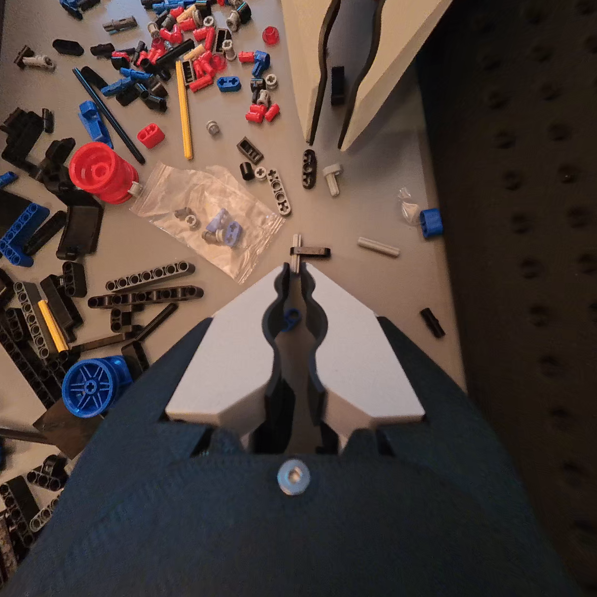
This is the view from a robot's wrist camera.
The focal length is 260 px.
**What's the depth of the point at [85, 227] in this frame?
[A] 9.0 centimetres
[B] 61.3 centimetres
[C] 32.4 centimetres
[D] 17.1 centimetres**
[D] 17.1 centimetres

**Report the depth difference of the point at [194, 67] with respect to the point at [318, 274].
[A] 9.7 centimetres
[B] 5.3 centimetres
[C] 2.9 centimetres
[D] 17.6 centimetres**
[B] 5.3 centimetres

**Estimate the camera's range to the point at [475, 262].
[A] 12.8 centimetres
[B] 6.5 centimetres**
[A] 12.8 centimetres

**am i right that the point at [456, 229] is further from camera than the point at [6, 97]
[A] Yes
[B] No**
[B] No

**What is the direct line distance between the point at [456, 229] and the point at [194, 67]?
[A] 94.1 centimetres
[B] 205.9 centimetres
[C] 43.0 centimetres
[D] 19.6 centimetres**
[D] 19.6 centimetres

**Does the point at [321, 403] lie beyond 14 centimetres of the camera?
[A] No
[B] Yes**
[A] No

